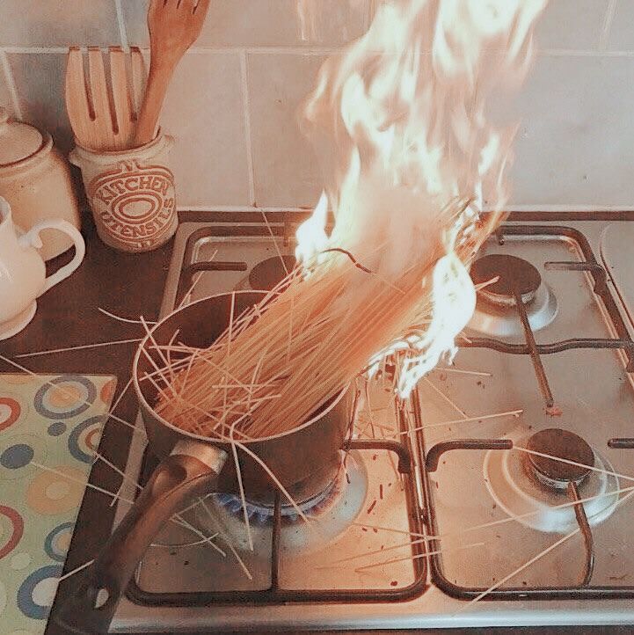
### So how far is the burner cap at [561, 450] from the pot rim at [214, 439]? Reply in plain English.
The actual distance between the burner cap at [561, 450] and the pot rim at [214, 439] is close to 31.2 cm.

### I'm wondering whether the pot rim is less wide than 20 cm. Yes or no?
Yes

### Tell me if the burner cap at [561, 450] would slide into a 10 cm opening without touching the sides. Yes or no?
Yes

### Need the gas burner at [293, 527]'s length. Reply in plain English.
The true length of the gas burner at [293, 527], not its pixel size, is 14.5 cm.

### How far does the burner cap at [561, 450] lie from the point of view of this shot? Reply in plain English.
The image puts the burner cap at [561, 450] at a depth of 96.1 cm.

